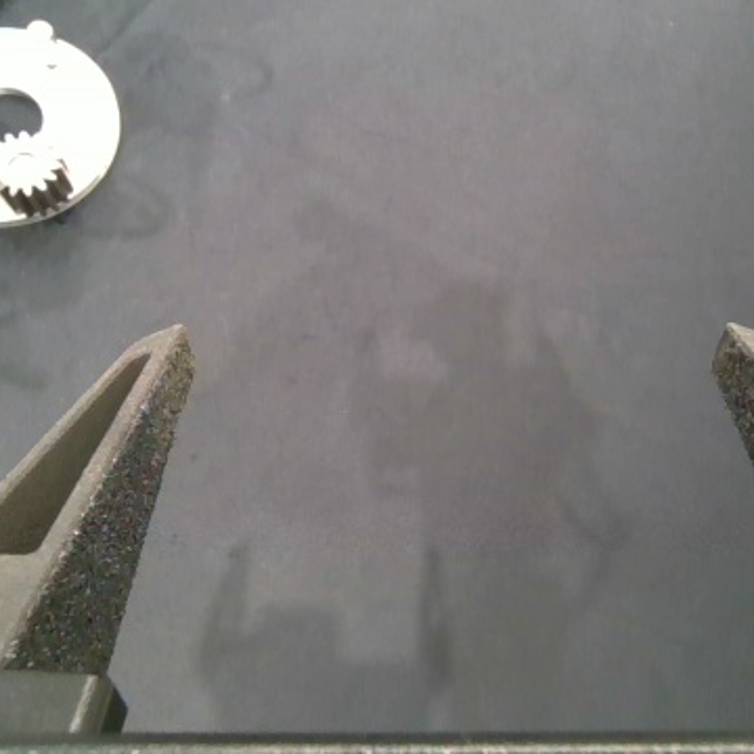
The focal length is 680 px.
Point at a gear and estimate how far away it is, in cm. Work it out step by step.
Location: (30, 174)
Edges: (3, 198), (52, 149)
Size in pixels = √((52 - 3)² + (198 - 149)²) = 69 px
True size ≈ 4.0 cm
Distance from the camera = focal length × true size / size in pixels = 680 × 4.0 / 69 = 39.4 cm
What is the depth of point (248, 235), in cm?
42.6
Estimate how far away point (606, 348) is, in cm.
43.7
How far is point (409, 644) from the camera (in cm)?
37.3
